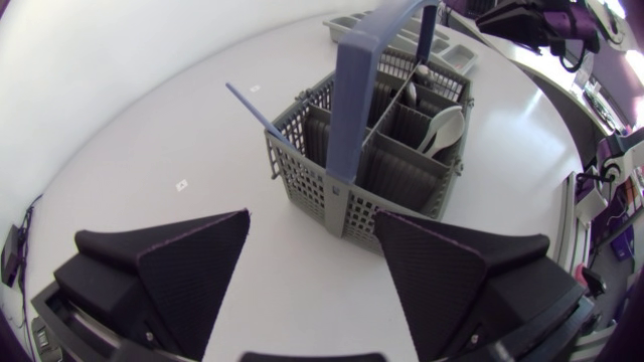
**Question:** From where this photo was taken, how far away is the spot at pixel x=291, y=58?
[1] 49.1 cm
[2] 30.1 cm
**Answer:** [1]

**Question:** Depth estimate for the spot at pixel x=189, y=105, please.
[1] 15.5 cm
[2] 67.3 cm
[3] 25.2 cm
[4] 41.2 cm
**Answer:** [4]

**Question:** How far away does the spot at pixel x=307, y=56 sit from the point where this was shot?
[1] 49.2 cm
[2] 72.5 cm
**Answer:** [1]

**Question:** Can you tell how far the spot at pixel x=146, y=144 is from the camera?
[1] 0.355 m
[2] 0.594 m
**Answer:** [1]

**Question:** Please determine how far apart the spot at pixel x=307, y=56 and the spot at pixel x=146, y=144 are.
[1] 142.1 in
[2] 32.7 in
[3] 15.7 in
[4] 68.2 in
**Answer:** [3]

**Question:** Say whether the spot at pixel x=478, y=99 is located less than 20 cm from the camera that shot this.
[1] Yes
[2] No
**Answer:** [2]

